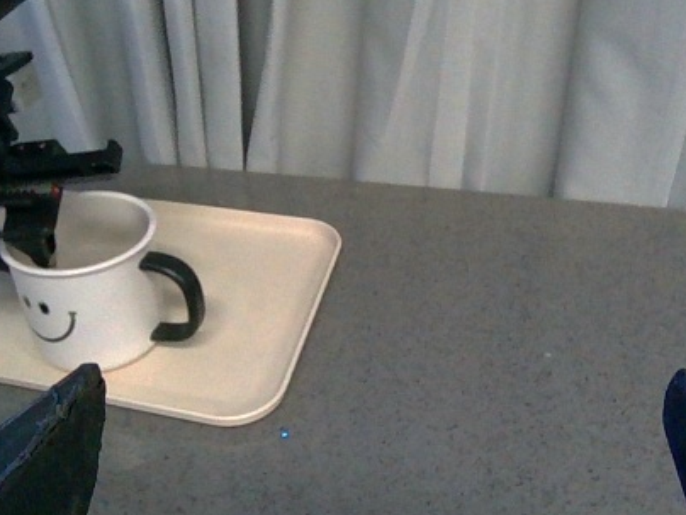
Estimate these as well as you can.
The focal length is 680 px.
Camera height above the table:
12.3 inches.
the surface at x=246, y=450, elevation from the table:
0.0 inches.
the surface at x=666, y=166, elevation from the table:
2.1 inches.
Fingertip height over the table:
9.5 inches.
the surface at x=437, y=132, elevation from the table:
2.6 inches.
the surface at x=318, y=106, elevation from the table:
2.8 inches.
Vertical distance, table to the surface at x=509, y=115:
3.1 inches.
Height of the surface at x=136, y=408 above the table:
0.0 inches.
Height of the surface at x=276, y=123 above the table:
2.2 inches.
